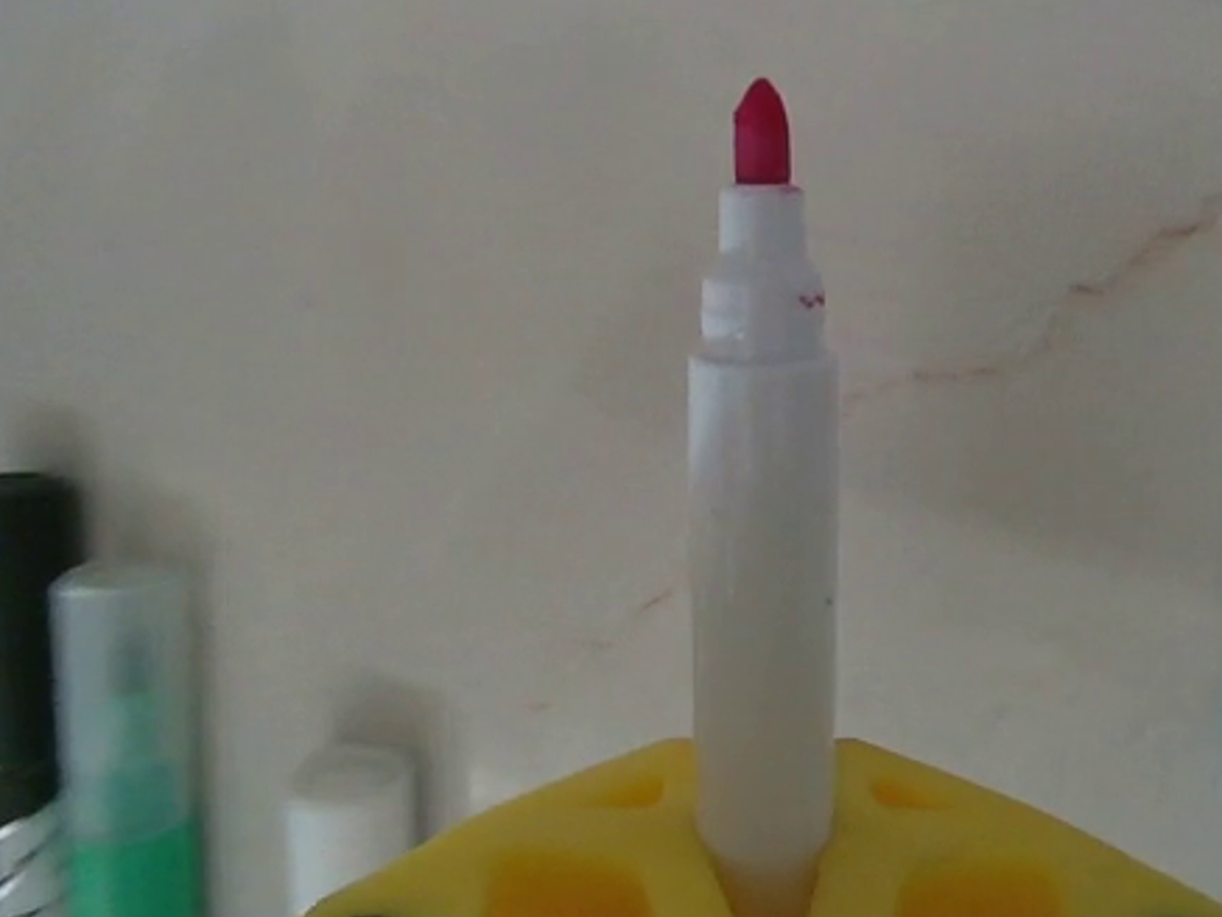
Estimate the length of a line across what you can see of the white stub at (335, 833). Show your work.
Real span: about 1.6 cm
Endpoints: (286, 833), (415, 833)
Apparent span = 415 - 286 = 129 px
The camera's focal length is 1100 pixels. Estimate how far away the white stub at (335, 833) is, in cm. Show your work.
Distance = focal length * real span / apparent span = 1100 * 1.6 / 129 = 13.6 cm
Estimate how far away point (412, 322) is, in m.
0.136
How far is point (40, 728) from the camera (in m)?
0.148
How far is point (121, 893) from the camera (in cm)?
14.7
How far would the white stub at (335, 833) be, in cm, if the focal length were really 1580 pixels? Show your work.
Distance = focal length * real span / apparent span = 1580 * 1.6 / 129 = 19.6 cm
